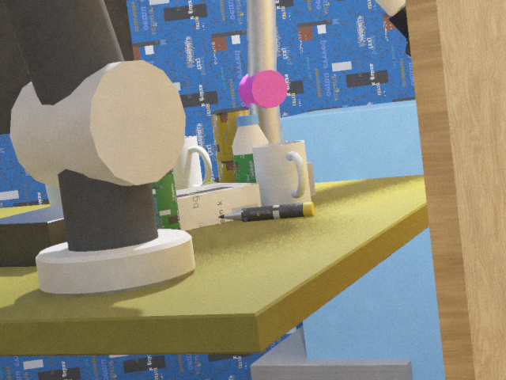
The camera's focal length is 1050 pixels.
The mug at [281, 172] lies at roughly 1.32 m from the camera.
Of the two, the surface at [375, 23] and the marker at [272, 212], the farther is the surface at [375, 23].
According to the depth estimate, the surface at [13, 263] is 1.13 m from the camera.
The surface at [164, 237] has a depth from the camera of 0.96 m.
